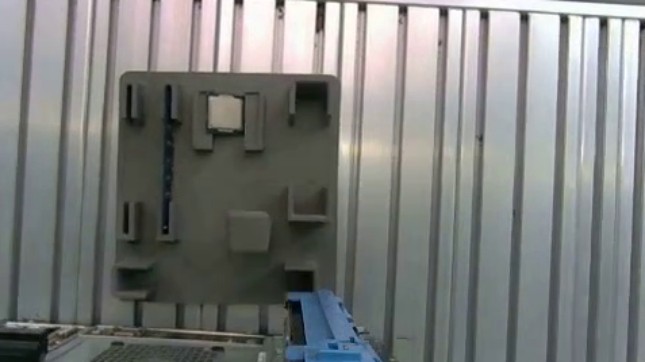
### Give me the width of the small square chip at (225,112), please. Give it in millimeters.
~32 millimeters

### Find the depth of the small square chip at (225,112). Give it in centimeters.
~49.8 centimeters

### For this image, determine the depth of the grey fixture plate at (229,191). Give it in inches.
~19.8 inches

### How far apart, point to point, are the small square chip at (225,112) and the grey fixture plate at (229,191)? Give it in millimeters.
~73 millimeters

